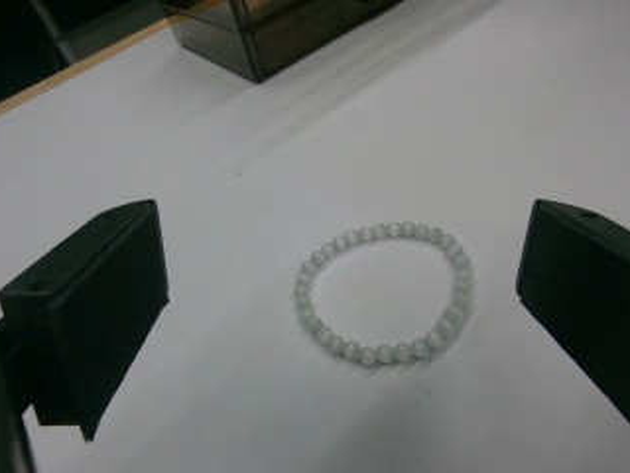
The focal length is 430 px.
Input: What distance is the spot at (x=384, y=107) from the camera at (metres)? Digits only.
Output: 0.244
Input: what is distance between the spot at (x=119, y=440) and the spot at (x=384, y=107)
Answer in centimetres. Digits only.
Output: 20.5
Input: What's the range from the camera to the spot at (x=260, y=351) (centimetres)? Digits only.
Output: 15.5
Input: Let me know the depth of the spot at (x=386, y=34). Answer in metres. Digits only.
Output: 0.305
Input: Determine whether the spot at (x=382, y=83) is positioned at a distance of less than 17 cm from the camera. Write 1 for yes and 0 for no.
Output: 0
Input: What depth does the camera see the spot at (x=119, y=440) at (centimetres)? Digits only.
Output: 14.4
